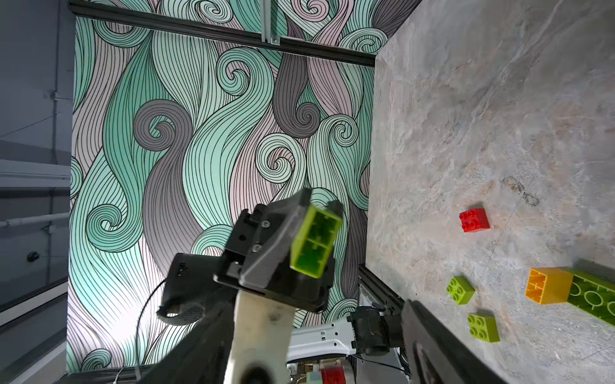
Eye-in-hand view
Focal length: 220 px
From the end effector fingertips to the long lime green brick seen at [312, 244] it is 4 centimeters.
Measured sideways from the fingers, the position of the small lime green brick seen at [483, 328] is 26 centimeters right.
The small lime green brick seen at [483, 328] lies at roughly 33 centimeters from the camera.
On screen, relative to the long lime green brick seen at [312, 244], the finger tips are lower.
